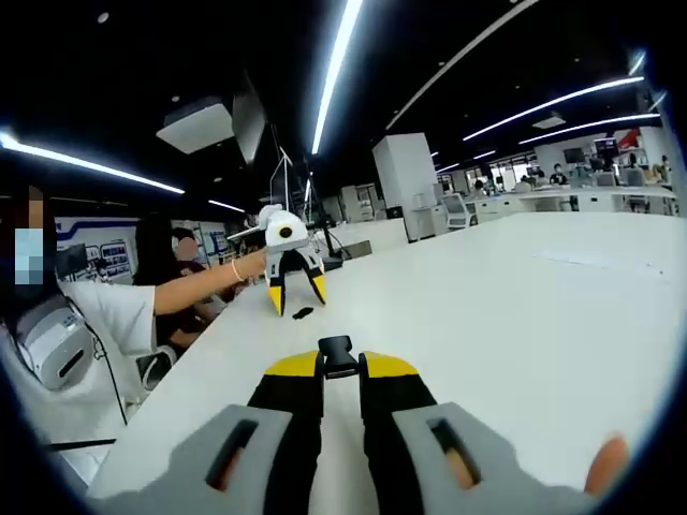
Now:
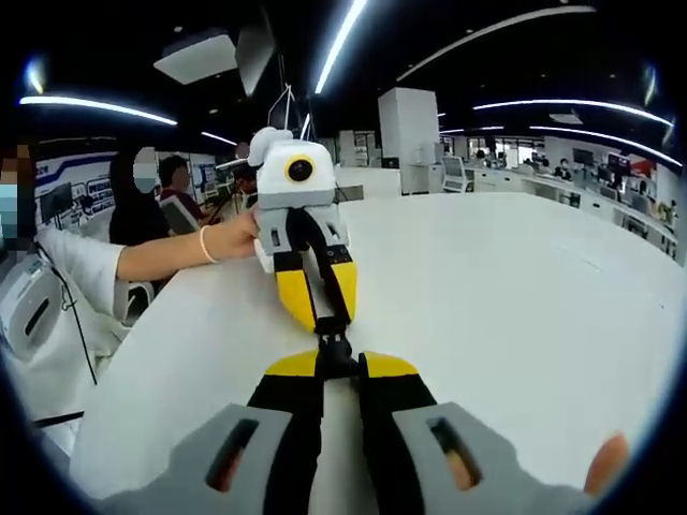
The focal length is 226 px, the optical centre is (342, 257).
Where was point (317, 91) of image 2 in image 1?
[313, 152]
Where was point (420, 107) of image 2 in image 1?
[412, 151]
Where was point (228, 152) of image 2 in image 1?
[236, 219]
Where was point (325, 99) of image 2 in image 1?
[323, 159]
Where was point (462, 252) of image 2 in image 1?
[448, 291]
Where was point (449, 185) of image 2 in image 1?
[453, 222]
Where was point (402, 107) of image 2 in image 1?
[395, 155]
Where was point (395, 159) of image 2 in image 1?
[398, 207]
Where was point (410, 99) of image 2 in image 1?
[402, 144]
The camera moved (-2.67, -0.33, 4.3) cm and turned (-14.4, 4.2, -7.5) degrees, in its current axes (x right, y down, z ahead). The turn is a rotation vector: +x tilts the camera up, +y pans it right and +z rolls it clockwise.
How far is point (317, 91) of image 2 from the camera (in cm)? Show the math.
Match in image 1: (313, 152)
Lens distortion: too large to triangulate
Depth by eye ≈ 398.9 cm
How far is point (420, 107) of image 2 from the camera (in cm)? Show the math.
Match in image 1: (412, 151)
Lens distortion: too large to triangulate
Depth by eye ≈ 392.9 cm
